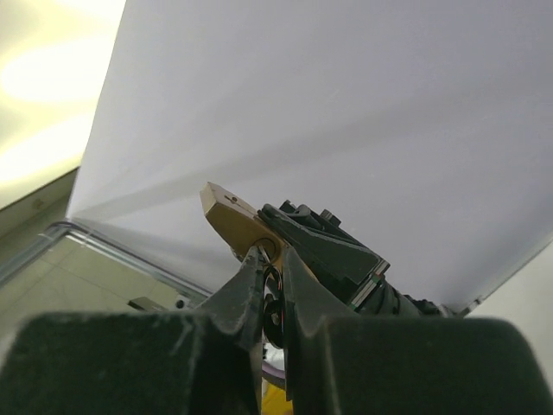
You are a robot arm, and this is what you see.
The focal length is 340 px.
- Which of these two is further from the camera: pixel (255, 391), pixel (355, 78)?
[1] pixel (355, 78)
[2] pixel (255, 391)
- [1]
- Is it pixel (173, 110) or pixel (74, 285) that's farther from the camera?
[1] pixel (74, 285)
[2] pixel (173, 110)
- [1]
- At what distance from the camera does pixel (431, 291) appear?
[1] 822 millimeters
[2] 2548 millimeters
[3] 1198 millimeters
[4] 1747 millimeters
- [1]
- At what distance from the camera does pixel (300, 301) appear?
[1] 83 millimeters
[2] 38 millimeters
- [1]
